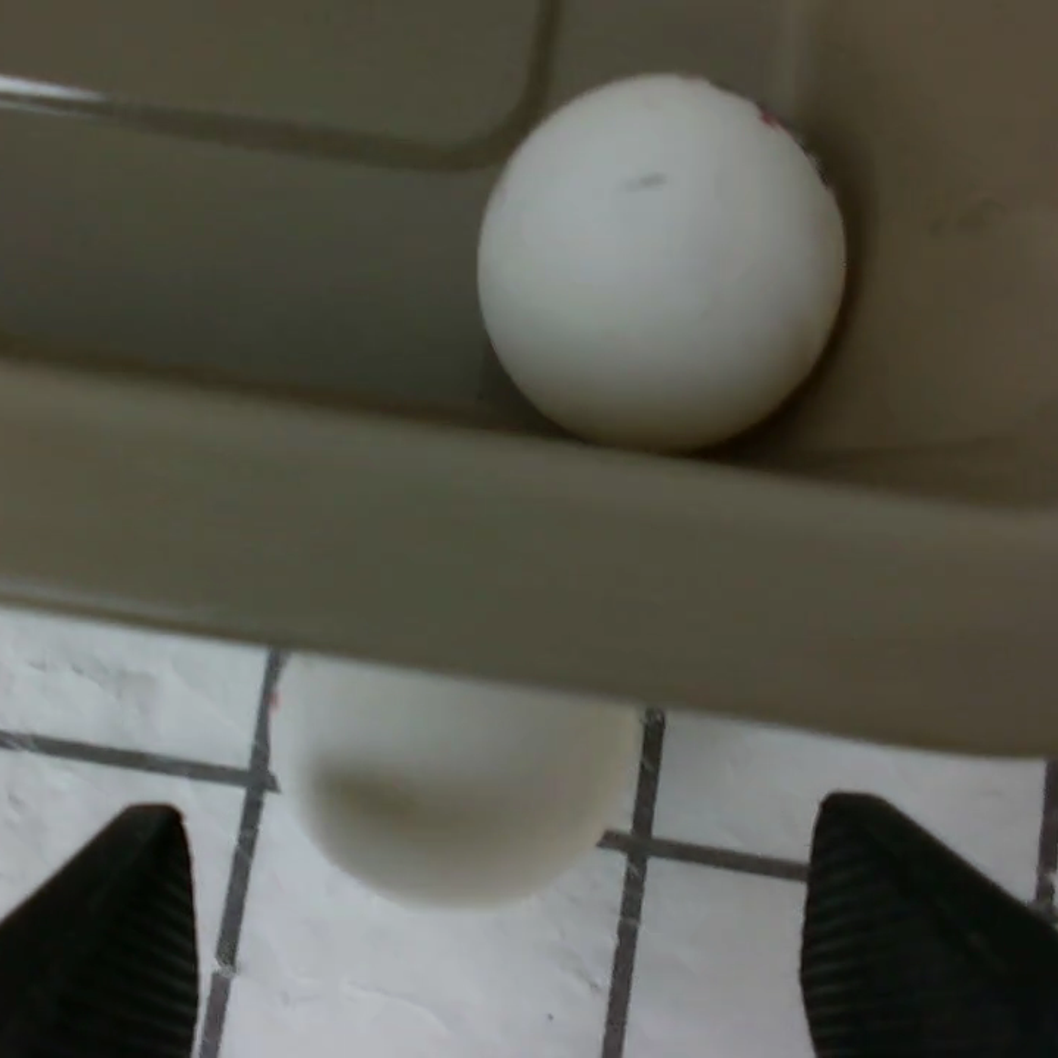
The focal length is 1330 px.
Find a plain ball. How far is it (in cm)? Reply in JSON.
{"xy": [666, 225], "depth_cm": 13.5}
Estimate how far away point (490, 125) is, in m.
0.174
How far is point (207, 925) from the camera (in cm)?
16.4
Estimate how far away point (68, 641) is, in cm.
16.9
